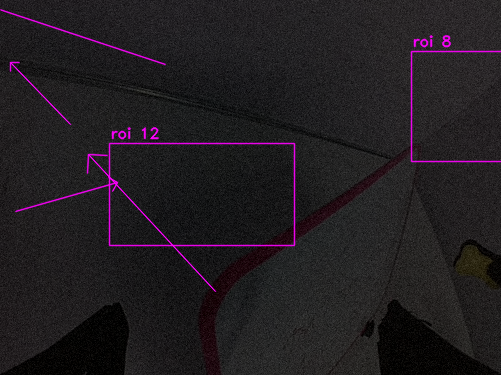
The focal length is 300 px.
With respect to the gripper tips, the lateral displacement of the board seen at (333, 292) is 6.2 cm right.
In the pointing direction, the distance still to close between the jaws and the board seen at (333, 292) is 9.7 cm.
